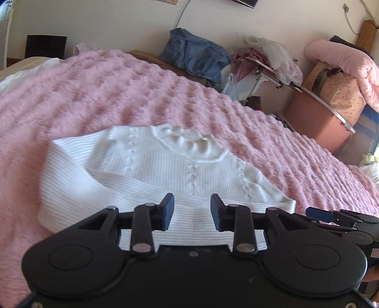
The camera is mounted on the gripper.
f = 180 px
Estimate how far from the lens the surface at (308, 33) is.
about 1103 millimeters
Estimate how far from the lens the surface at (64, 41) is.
about 1045 millimeters
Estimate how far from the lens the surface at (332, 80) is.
about 944 millimeters
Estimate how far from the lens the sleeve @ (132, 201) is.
about 206 millimeters
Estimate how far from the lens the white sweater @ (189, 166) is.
about 309 millimeters
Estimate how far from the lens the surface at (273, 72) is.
about 1100 millimeters
